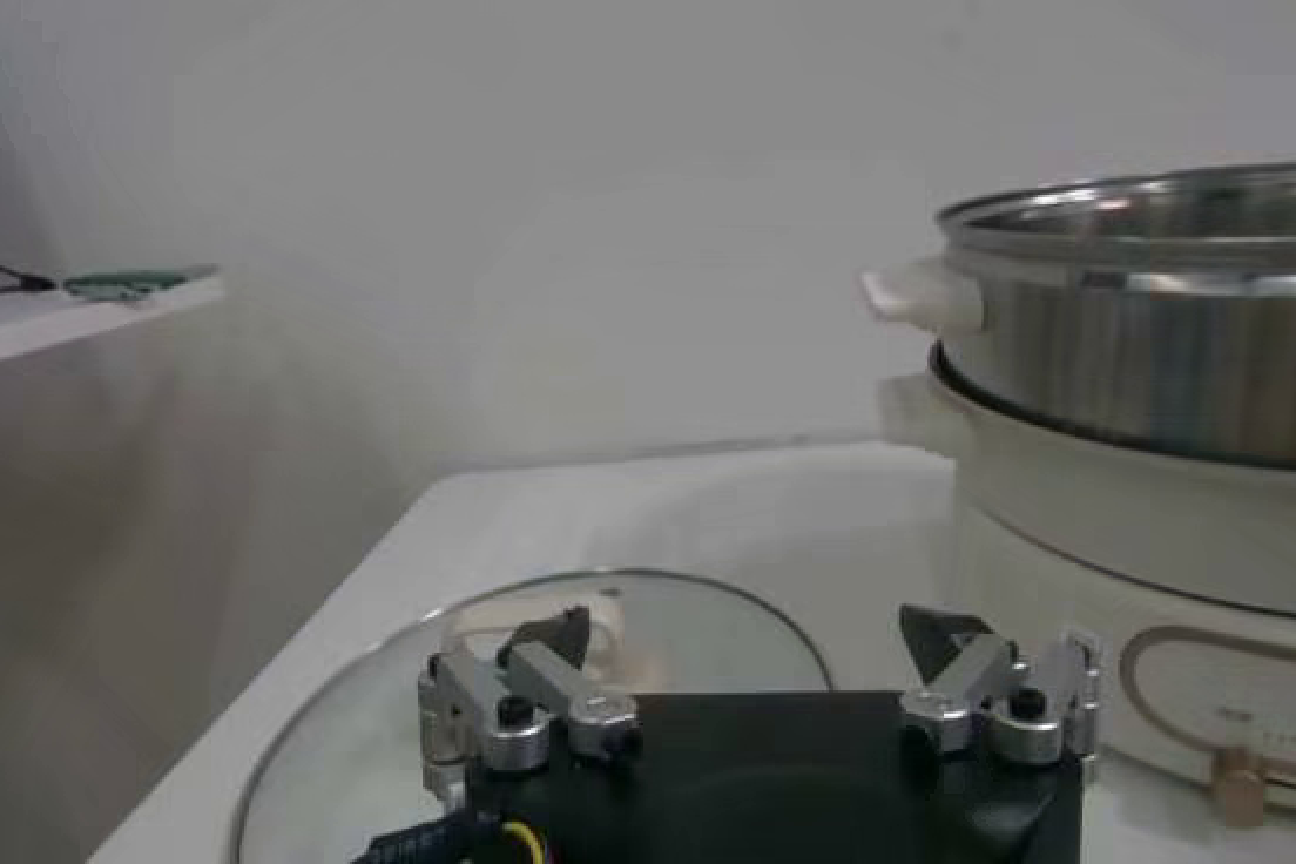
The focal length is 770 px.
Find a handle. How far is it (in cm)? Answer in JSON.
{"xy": [921, 294], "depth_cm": 32.5}
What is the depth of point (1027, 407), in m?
0.300
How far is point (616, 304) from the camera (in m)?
0.672
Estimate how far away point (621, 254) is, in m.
0.657
